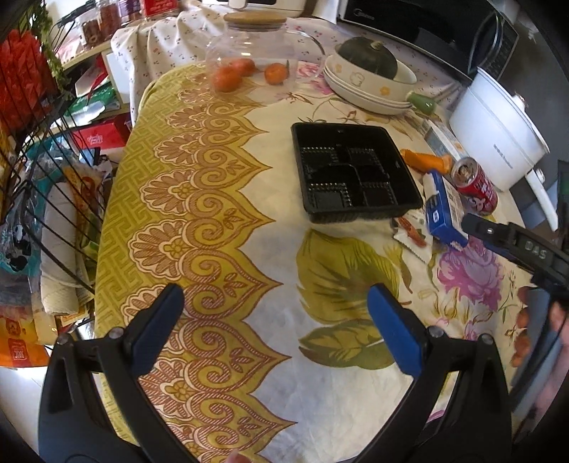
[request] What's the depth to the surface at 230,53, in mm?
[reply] 218 mm
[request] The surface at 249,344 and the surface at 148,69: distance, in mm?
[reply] 531 mm
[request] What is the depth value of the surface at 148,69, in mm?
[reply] 327 mm
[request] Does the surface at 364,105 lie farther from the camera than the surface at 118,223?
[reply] yes
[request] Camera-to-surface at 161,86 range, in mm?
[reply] 275 mm
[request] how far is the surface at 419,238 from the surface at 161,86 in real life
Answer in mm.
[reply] 427 mm
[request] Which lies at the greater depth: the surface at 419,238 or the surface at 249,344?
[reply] the surface at 419,238
